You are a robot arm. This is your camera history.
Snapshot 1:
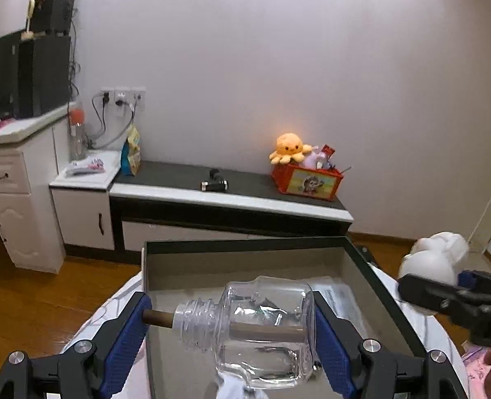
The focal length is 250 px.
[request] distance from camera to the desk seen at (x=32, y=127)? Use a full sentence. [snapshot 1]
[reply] The picture puts the desk seen at (x=32, y=127) at a depth of 681 millimetres.
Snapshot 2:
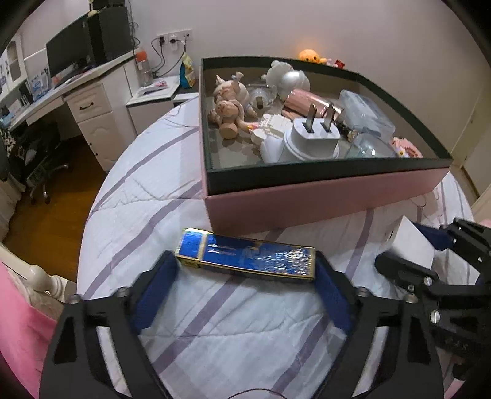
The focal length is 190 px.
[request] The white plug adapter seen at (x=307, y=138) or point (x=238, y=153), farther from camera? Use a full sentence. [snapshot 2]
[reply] In terms of distance to the camera, between the white plug adapter seen at (x=307, y=138) and point (x=238, y=153) the larger belongs to point (x=238, y=153).
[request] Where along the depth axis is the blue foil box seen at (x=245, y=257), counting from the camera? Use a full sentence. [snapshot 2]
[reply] The blue foil box seen at (x=245, y=257) sits 101 millimetres from the camera.
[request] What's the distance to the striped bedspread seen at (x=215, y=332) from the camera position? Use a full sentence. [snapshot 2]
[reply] The range from the camera to the striped bedspread seen at (x=215, y=332) is 85 millimetres.
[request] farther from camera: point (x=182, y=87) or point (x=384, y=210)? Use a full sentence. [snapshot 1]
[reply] Checking point (x=182, y=87) against point (x=384, y=210), the farther from the camera turns out to be point (x=384, y=210).
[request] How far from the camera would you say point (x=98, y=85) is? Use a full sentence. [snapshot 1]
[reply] The picture puts point (x=98, y=85) at a depth of 1040 millimetres.
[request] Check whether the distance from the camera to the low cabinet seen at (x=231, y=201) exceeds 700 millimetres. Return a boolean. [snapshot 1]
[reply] true
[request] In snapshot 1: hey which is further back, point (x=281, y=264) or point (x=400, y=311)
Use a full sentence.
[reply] Measured from the camera, the farther of point (x=281, y=264) and point (x=400, y=311) is point (x=281, y=264).
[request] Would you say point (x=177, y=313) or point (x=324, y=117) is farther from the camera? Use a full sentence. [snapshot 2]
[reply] Seen from the camera, of point (x=177, y=313) and point (x=324, y=117) the further one is point (x=324, y=117).
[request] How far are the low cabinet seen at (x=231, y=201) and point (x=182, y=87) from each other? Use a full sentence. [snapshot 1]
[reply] Between the low cabinet seen at (x=231, y=201) and point (x=182, y=87), the distance is 617 millimetres.
